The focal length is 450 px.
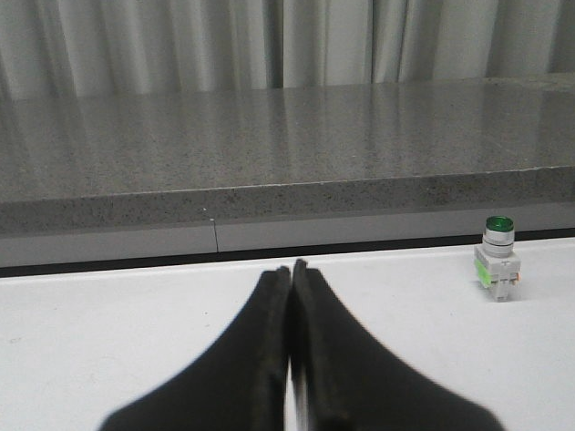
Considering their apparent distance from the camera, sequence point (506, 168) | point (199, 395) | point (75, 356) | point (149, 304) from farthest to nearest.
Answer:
point (506, 168), point (149, 304), point (75, 356), point (199, 395)

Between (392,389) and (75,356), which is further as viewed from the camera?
(75,356)

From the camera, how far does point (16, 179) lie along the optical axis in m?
0.555

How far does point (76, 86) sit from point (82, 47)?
88mm

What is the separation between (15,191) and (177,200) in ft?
0.615

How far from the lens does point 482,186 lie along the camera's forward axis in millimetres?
511

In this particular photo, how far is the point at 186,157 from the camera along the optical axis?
1.987 feet

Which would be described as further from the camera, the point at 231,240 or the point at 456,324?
the point at 231,240

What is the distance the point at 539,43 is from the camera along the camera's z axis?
3.551 feet

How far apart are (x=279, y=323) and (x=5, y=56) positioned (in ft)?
3.832

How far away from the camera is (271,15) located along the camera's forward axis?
100.4 centimetres

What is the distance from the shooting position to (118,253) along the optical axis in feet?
1.757

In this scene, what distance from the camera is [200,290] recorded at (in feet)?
1.602

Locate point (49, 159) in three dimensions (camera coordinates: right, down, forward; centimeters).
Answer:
(-33.0, -7.9, 62.5)

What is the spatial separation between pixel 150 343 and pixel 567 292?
0.409m

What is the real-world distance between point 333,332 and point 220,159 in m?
0.519

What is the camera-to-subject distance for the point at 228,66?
3.504 ft

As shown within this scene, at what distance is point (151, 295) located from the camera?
483 mm

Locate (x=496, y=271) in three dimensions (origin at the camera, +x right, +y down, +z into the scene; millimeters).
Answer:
(199, 53, 432)

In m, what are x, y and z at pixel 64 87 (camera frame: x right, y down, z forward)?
(-0.537, -0.309, 1.073)

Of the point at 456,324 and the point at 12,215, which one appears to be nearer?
the point at 456,324

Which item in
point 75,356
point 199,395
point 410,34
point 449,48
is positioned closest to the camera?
point 199,395

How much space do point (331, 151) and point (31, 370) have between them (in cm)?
40.8
